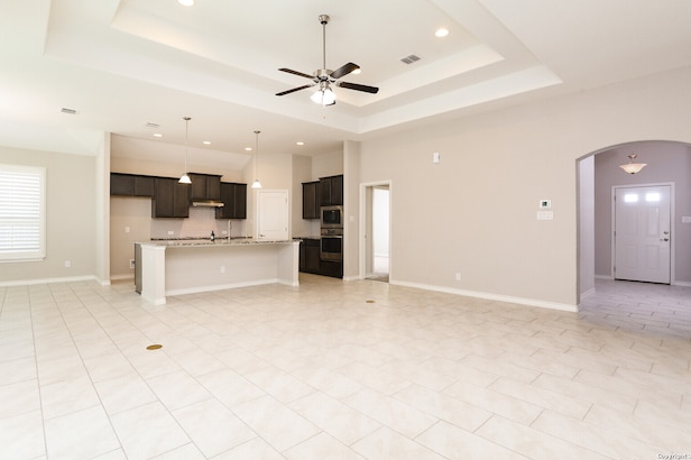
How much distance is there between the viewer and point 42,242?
7276 millimetres

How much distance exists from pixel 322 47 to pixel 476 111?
2639 mm

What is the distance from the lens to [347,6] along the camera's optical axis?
3.69 meters

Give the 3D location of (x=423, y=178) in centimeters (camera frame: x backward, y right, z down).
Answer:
(-666, 143, -94)

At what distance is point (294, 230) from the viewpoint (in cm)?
934

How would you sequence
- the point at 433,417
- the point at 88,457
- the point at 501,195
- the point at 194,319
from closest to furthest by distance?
1. the point at 88,457
2. the point at 433,417
3. the point at 194,319
4. the point at 501,195

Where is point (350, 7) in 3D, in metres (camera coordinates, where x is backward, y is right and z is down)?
(-3.71, 0.05, -2.29)

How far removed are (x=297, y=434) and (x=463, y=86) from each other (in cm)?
510

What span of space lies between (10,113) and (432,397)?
719cm

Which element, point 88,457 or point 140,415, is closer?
point 88,457

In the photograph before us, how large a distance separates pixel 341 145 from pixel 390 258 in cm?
282

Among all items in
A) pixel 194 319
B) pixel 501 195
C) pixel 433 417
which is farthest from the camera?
pixel 501 195

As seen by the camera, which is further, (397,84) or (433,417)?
(397,84)

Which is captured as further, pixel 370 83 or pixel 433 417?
pixel 370 83

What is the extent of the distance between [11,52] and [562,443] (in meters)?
5.69

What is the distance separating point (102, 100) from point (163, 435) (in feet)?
15.8

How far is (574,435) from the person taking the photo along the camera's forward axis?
206 cm

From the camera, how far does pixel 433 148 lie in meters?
6.49

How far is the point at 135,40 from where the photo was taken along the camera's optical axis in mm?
3971

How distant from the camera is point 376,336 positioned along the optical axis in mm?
3902

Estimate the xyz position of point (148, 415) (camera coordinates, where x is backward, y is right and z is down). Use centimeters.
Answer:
(-228, -123, 116)

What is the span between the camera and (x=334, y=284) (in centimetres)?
721

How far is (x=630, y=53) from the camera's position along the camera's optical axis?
3.81m
